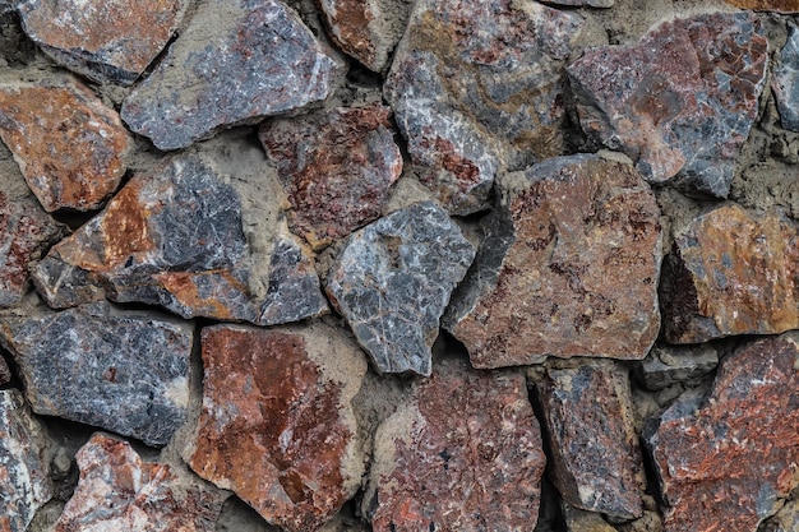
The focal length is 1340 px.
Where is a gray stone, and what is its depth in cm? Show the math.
Location: (400, 283)
Edge pixels: (377, 368), (425, 202)
Apparent span = √((425 − 377)² + (368 − 202)²) = 173 px
True span ≈ 19.0 cm
Depth = focal length × true span / apparent span = 1340 × 19.0 / 173 = 147.2 cm
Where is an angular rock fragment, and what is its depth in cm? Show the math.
Location: (564, 267)
Edge pixels: (477, 366), (638, 175)
Apparent span = √((638 − 477)² + (366 − 175)²) = 250 px
True span ≈ 28.0 cm
Depth = focal length × true span / apparent span = 1340 × 28.0 / 250 = 150.1 cm
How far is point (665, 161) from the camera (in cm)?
151.3
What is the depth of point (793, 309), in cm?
154.8
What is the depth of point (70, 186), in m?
1.404
